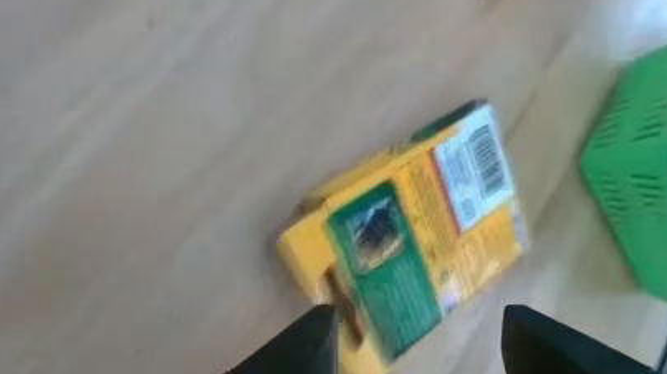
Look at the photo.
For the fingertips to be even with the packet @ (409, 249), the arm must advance 9 centimeters.
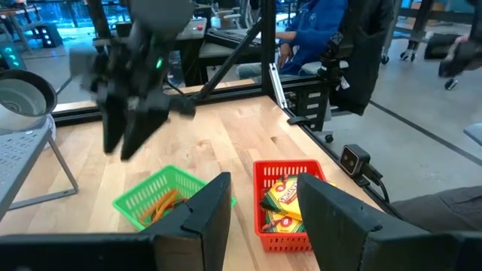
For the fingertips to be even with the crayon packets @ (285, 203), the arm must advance 21 centimeters.
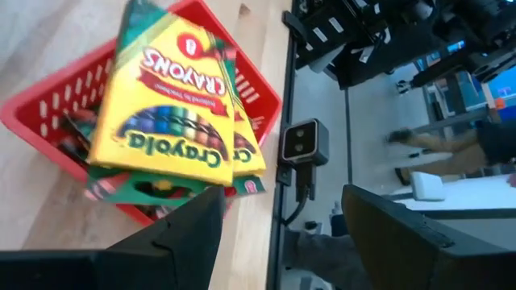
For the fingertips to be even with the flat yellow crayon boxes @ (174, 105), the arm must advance 5 centimeters.
